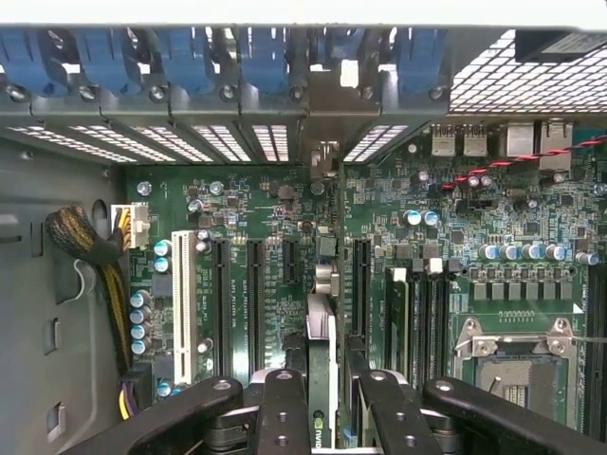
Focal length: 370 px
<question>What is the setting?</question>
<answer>It is the inside of an open desktop computer or workstation case.</answer>
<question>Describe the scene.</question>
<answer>A black gripper reaches into an open metal computer case, with a narrow card between its fingers. Green circuitry with slots, capacitors and a processor socket fills the case. Blue clips line the top, and a bundle of cables runs down the left side.</answer>
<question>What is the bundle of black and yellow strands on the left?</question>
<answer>A power cable</answer>
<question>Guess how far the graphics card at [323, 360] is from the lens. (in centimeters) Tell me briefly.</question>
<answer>Depth: 13.3 cm.</answer>
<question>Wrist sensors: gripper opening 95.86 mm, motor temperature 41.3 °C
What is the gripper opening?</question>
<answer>The gripper opening is 95.86 mm.</answer>
